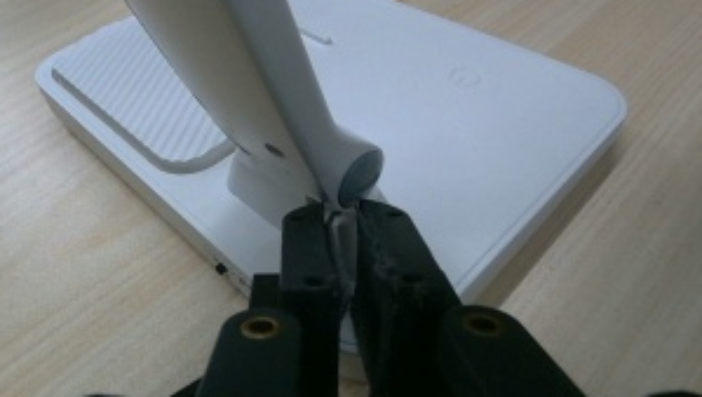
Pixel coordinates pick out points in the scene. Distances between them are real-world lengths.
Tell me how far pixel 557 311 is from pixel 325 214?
7.0 centimetres

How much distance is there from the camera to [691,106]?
6.85 inches

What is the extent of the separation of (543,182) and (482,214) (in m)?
0.020

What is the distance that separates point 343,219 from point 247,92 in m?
0.034

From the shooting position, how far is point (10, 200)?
0.521 ft

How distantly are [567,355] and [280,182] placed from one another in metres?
0.077

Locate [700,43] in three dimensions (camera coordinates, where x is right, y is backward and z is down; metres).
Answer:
(0.124, -0.195, -0.055)

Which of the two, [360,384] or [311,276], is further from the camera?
[360,384]

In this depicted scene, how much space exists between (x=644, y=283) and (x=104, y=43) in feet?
0.608

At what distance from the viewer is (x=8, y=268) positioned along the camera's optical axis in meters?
0.141

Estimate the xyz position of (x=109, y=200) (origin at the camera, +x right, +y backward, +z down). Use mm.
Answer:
(-78, -157, 1)

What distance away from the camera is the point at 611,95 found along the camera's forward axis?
0.520ft

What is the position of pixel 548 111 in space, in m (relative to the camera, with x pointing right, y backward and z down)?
(0.057, -0.155, -0.025)

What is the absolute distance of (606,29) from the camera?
8.02 inches

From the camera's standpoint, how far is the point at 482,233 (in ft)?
0.412

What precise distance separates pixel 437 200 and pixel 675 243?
0.209 ft

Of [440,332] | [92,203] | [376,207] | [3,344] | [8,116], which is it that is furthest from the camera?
[8,116]

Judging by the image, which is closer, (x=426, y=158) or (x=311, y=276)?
(x=311, y=276)

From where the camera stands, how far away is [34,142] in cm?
17.7

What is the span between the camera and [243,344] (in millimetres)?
57

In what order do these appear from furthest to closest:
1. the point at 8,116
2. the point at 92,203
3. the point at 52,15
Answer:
the point at 52,15 → the point at 8,116 → the point at 92,203

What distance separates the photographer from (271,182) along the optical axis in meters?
0.112

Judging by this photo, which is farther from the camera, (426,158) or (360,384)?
(426,158)
